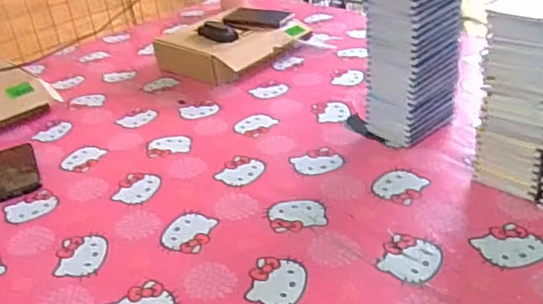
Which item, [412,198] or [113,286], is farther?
[412,198]

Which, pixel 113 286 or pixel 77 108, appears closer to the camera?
pixel 113 286

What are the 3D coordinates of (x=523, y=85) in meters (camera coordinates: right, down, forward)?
(0.314, -0.083, 0.686)

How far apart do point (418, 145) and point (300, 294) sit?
377 millimetres

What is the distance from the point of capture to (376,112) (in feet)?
3.011

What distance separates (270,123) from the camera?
1.031 meters

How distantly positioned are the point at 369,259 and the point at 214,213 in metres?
0.240

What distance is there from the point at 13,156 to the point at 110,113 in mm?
216

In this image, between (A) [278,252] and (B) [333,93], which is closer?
(A) [278,252]

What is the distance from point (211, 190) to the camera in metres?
0.861

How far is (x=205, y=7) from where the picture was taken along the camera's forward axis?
171.7 centimetres

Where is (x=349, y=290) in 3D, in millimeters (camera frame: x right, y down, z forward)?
(92, 163, 654)

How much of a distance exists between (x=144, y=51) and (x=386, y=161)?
0.823 m

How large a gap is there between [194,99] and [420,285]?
2.187ft

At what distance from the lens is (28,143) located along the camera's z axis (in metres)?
1.028

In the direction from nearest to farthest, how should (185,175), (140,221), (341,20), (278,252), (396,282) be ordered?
(396,282)
(278,252)
(140,221)
(185,175)
(341,20)

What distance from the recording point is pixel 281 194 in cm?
83.2

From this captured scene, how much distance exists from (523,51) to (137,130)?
694 millimetres

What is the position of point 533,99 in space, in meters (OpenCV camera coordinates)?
(0.326, -0.065, 0.684)

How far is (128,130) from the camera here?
107.1 cm

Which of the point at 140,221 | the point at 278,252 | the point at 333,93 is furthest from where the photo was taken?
the point at 333,93

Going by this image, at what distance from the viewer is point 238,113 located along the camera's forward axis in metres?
1.079

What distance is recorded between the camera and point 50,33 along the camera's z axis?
1550 mm
